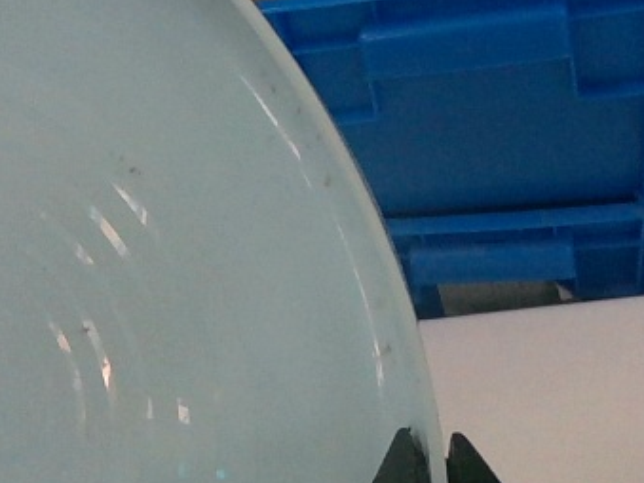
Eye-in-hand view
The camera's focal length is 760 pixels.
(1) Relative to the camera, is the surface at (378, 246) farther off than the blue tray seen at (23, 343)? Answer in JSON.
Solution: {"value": false}
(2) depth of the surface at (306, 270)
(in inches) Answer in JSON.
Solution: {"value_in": 4.0}
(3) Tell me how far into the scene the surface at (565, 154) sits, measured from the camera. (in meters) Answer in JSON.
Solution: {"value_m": 0.434}
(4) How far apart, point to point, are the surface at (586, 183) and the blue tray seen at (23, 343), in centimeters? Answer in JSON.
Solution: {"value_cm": 38.0}
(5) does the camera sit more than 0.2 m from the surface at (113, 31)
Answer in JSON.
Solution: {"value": false}
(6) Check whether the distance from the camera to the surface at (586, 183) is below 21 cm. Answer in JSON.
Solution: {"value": false}
